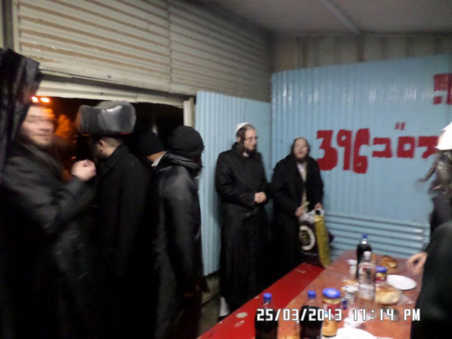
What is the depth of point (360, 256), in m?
2.13
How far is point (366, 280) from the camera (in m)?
1.77
